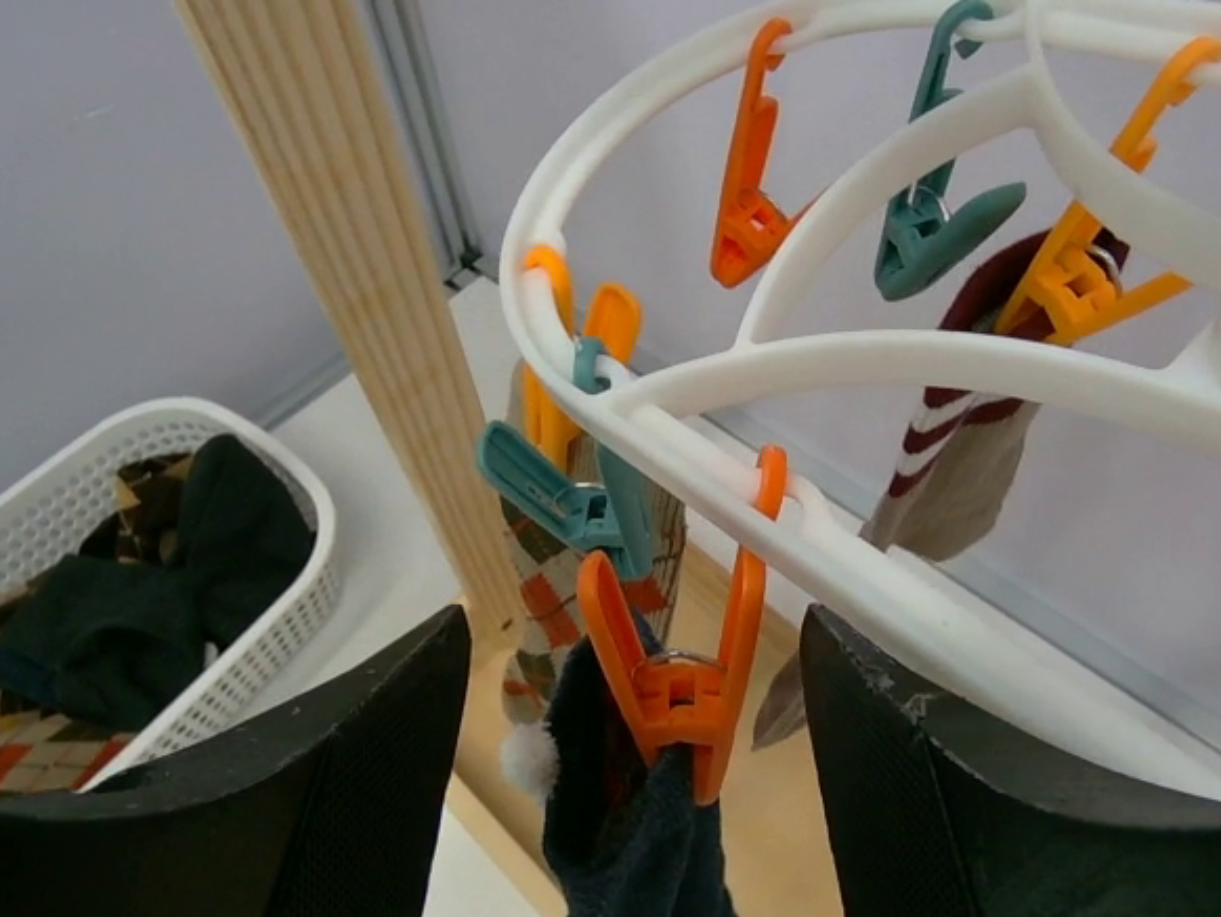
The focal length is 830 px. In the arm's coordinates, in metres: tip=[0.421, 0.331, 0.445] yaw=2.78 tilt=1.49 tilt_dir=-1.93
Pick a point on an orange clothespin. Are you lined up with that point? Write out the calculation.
Orange clothespin: at (678, 697)
Going straight down, the gripper lands at: (631, 622)
Offset right in the image ≈ 0.008 m
Offset up in the image ≈ -0.010 m
Image right, in the arm's axes = (cos(yaw), sin(yaw)) = (cos(2.78), sin(2.78)) = (-0.935, 0.354)
Image up, in the arm's axes = (-sin(yaw), cos(yaw)) = (-0.354, -0.935)
Move = offset right × image right + offset up × image up = 0.008 × (-0.935, 0.354) + (-0.010) × (-0.354, -0.935) = (-0.004, 0.012) m
Goal = tip + move = (0.421, 0.331) + (-0.004, 0.012) = (0.417, 0.343) m
Distance to move = √((-0.004)² + 0.012²) = 0.013 m
Lined up (within 0.02 m)? 0.013 < 0.02, so yes
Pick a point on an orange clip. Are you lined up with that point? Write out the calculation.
Orange clip: at (752, 225)
Going straight down, the gripper lands at: (631, 622)
Offset right in the image ≈ 0.030 m
Offset up in the image ≈ 0.116 m
Image right, in the arm's axes = (cos(yaw), sin(yaw)) = (cos(2.78), sin(2.78)) = (-0.935, 0.354)
Image up, in the arm's axes = (-sin(yaw), cos(yaw)) = (-0.354, -0.935)
Move = offset right × image right + offset up × image up = 0.030 × (-0.935, 0.354) + 0.116 × (-0.354, -0.935) = (-0.069, -0.098) m
Goal = tip + move = (0.421, 0.331) + (-0.069, -0.098) = (0.352, 0.233) m
Distance to move = √((-0.069)² + (-0.098)²) = 0.120 m
Lined up (within 0.02 m)? 0.120 ≥ 0.02, so no
